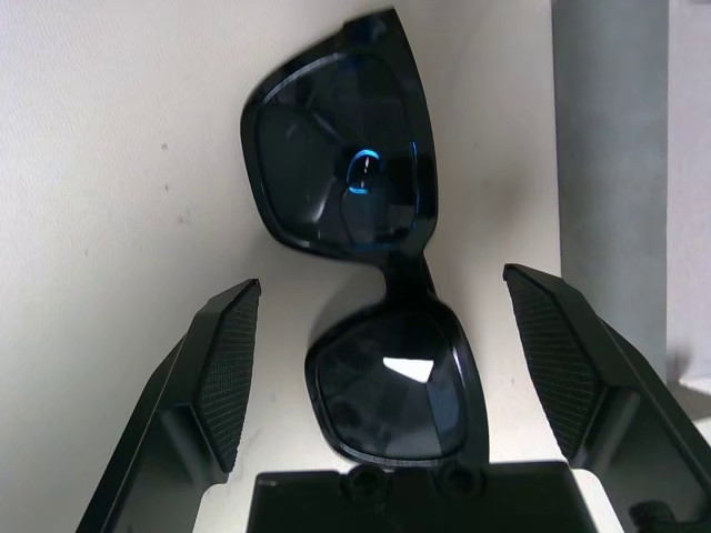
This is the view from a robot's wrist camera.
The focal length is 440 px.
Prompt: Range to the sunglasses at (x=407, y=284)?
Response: ~5.7 inches.

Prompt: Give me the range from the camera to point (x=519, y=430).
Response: ~6.8 inches.

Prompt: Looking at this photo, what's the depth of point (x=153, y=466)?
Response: ~2.9 inches.

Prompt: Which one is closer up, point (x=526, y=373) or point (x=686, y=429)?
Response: Point (x=686, y=429).

